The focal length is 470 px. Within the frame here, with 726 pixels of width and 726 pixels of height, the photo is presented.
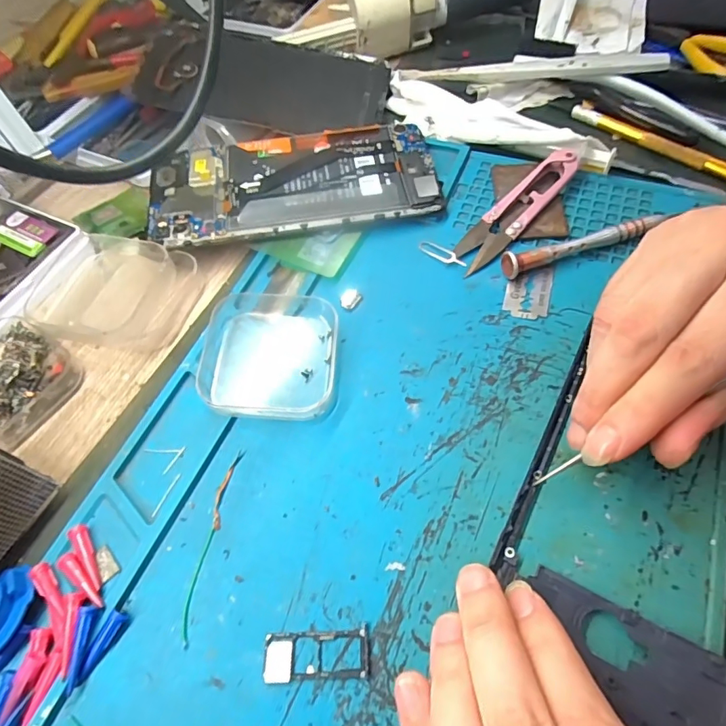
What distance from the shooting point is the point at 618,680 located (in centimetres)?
15.7

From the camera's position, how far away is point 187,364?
0.776 feet

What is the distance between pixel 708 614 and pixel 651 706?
0.040 metres

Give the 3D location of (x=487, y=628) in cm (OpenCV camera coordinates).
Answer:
(4.0, 8.5, 15.1)

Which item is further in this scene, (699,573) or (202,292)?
(202,292)

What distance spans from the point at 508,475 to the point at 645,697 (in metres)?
0.083

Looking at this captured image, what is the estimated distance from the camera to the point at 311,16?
384mm

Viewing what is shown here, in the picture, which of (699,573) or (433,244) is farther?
(433,244)

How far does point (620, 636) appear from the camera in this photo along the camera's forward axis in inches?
6.50

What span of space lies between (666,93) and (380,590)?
1.114 ft

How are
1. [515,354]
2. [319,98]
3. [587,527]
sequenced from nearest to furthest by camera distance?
[587,527]
[515,354]
[319,98]

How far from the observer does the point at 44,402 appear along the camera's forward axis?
238 millimetres

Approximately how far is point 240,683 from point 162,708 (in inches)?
1.10

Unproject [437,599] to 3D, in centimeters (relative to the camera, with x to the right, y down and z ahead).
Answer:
(2.8, 9.0, 17.8)

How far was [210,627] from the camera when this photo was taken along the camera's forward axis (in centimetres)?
17.9

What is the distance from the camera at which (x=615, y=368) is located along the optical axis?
0.564 ft

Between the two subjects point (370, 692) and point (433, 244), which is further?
point (433, 244)

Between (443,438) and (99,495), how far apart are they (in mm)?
153

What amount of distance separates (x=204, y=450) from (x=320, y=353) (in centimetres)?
7.2

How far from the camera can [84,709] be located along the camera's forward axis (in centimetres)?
16.9

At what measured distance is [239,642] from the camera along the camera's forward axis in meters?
0.176

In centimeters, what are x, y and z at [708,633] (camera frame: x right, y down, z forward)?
(12.1, 9.5, 16.5)

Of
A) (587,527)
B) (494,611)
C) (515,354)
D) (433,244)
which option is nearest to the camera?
(494,611)
